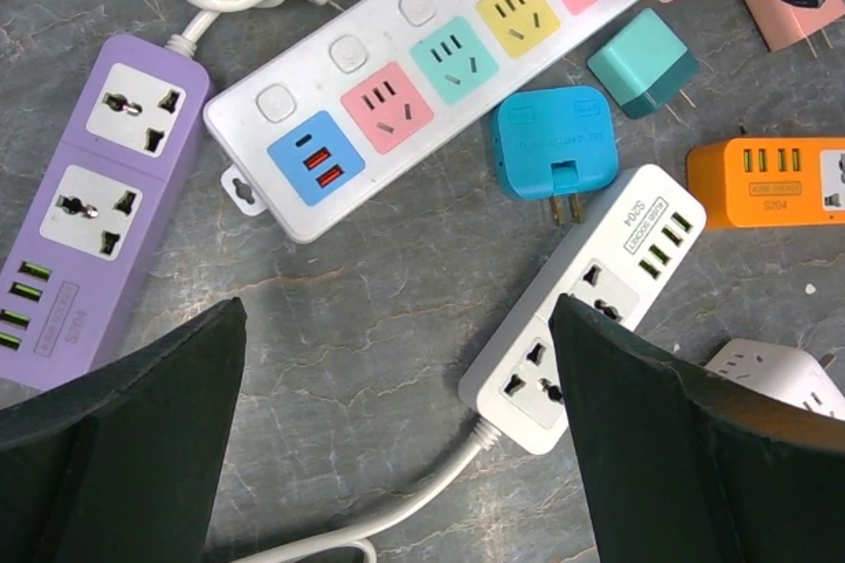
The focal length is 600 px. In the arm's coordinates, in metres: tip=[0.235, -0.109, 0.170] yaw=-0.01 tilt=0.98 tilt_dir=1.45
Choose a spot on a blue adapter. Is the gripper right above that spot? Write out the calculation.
Blue adapter: pixel (553, 139)
Going straight down, the gripper lands at: (349, 303)
Offset right in the picture ~ 0.105 m
Offset up in the picture ~ 0.086 m
Picture right, in the arm's axes = (cos(yaw), sin(yaw)) = (cos(-0.01), sin(-0.01)) = (1.000, -0.010)
Picture up, in the arm's axes = (-sin(yaw), cos(yaw)) = (0.010, 1.000)
Move = offset right * picture right + offset up * picture up = 0.105 * (1.000, -0.010) + 0.086 * (0.010, 1.000) = (0.106, 0.085) m
New position = tip + move = (0.235, -0.109) + (0.106, 0.085) = (0.341, -0.024) m
Distance to move = sqrt(0.106**2 + 0.085**2) = 0.136 m
Lined up (within 0.02 m)? 0.136 >= 0.02, so no
